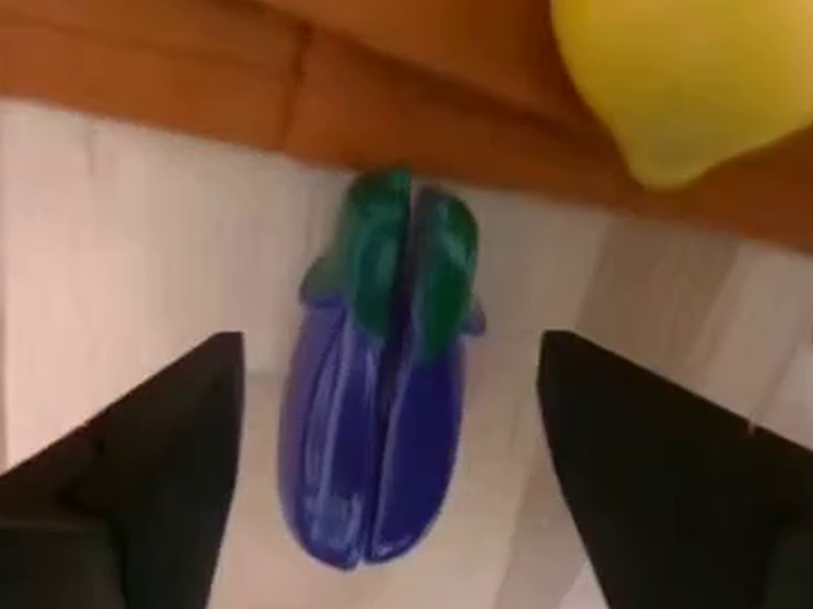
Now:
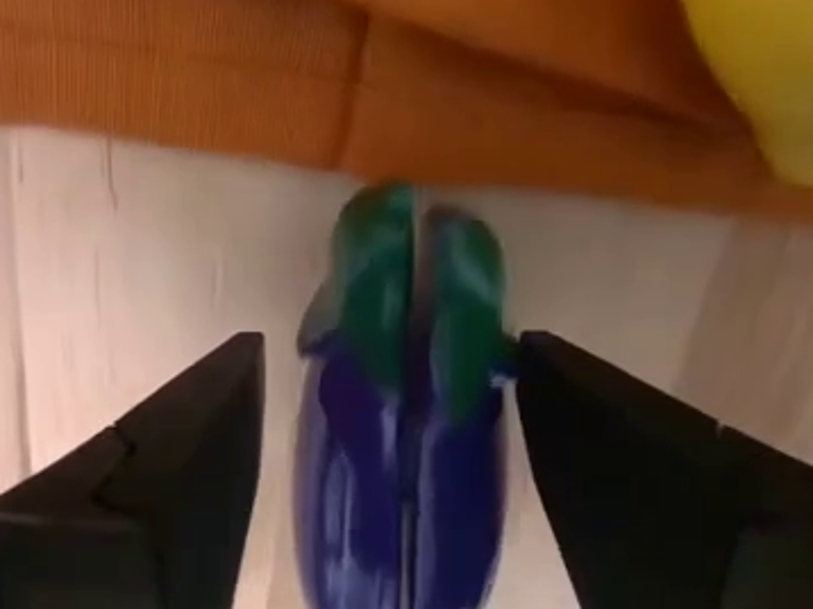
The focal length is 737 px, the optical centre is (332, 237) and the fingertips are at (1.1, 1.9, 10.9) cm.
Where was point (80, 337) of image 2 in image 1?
[58, 286]
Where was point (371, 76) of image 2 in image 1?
[311, 77]
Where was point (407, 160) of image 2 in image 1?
[343, 148]
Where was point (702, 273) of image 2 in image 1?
[589, 255]
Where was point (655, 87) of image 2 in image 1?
[540, 98]
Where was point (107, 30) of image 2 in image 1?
[91, 26]
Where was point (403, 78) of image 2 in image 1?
[338, 81]
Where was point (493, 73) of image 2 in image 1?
[414, 82]
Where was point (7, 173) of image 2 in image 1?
[1, 141]
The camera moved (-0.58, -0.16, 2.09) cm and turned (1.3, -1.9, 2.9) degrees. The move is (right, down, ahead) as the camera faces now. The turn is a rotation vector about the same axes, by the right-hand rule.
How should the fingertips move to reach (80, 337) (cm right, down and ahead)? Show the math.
Same point in image 1: (58, 286)
Lens distortion: small
Corrected for the turn = (58, 286) rotated by (-1.3, 1.9, -2.9) degrees = (88, 315)
Disparity in y = 315 - 337 = -22 px
Pixels from centre = 315 - 237 = 78 px
Depth = (focal length * move down - pixels from centre * move ahead) / disparity = (737 * (-0.16) - 78 * 2.09) / (-22) = (-117.92 - 163.02) / (-22) = -280.94 / (-22) = 12.8 cm
Right of the camera = (x - centre x) * depth / focal length = (80 - 332) * 12.8 / 737 = -4.4 cm
Down from the camera = (y - centre y) * depth / focal length = (337 - 237) * 12.8 / 737 = 1.7 cm
From the fingertips = (right, down, depth) - fingertips = (-4.4, 1.7, 12.8) - (1.1, 1.9, 10.9) = (-5.5, -0.2, 1.9) cm
Between the fingers? no
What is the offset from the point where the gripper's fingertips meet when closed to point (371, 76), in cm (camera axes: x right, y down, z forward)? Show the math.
Same point in image 1: (311, 77)
Lens distortion: small
Corrected for the turn = (311, 77) rotated by (-1.3, 1.9, -2.9) degrees = (328, 95)
Disparity in x = 328 - 371 = -43 px
Pixels from centre = 328 - 332 = -4 px
Depth = (focal length * move right - pixels from centre * move ahead) / disparity = (737 * (-0.58) - (-4) * 2.09) / (-43) = (-427.46 - (-8.36)) / (-43) = -419.1 / (-43) = 9.7 cm
Right of the camera = (x - centre x) * depth / focal length = (371 - 332) * 9.7 / 737 = 0.5 cm
Down from the camera = (y - centre y) * depth / focal length = (76 - 237) * 9.7 / 737 = -2.1 cm
From the fingertips = (right, down, depth) - fingertips = (0.5, -2.1, 9.7) - (1.1, 1.9, 10.9) = (-0.6, -4.0, -1.2) cm
Between the fingers? no
